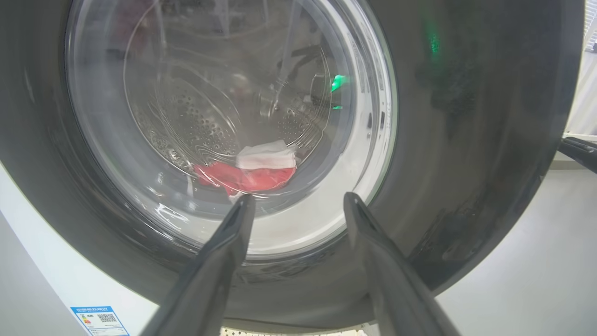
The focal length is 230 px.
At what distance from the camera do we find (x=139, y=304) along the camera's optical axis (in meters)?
0.37

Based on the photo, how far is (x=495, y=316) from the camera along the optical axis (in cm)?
52.5

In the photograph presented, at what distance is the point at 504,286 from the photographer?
0.61m

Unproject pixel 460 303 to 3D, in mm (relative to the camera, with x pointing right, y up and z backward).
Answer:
(412, -354, -556)

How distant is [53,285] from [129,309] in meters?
0.12

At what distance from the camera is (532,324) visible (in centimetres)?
50.8

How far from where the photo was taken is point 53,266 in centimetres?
30.5

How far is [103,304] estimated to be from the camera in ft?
1.17

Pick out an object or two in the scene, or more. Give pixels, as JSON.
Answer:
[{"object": "door glass", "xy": [210, 117]}, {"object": "clothes", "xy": [252, 174]}]

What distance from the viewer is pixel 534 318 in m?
0.52

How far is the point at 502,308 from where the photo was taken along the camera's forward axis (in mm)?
547

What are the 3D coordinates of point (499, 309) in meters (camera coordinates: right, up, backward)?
(0.514, -0.369, -0.546)
